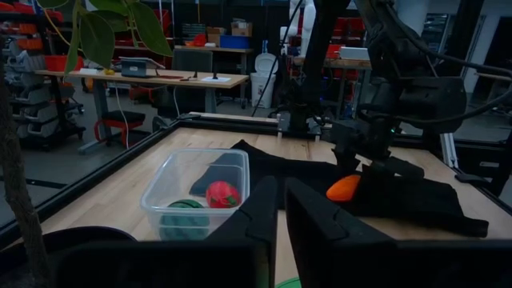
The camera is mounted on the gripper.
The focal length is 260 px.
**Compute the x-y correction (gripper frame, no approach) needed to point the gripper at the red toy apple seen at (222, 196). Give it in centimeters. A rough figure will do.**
Left 6 centimeters, down 15 centimeters.

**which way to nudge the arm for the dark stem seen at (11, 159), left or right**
Left.

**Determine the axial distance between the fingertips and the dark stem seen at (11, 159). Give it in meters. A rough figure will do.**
Approximately 0.03 meters.

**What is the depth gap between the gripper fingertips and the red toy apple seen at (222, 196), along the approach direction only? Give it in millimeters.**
Approximately 244 millimeters.

